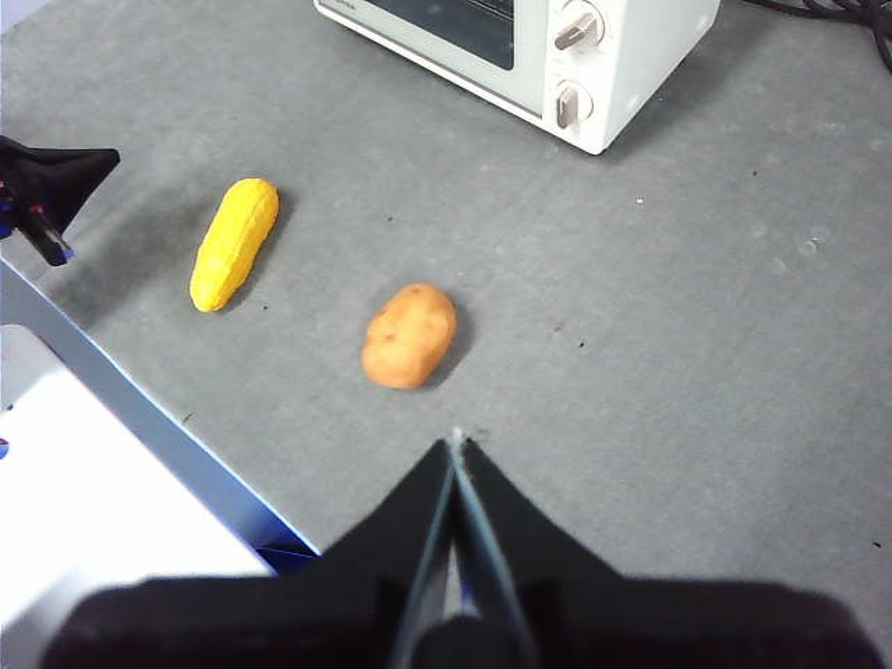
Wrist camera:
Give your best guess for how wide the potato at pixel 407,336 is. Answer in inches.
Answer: Something like 2.5 in.
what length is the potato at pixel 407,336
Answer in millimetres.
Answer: Roughly 88 mm at its longest.
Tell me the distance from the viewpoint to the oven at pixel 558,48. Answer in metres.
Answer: Close to 0.473 m.
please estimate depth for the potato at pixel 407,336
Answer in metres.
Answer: Estimated at 0.470 m.
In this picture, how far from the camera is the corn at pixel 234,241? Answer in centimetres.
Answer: 53.7 cm, roughly.
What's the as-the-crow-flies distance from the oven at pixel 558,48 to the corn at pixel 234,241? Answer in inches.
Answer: Roughly 12.0 in in a straight line.
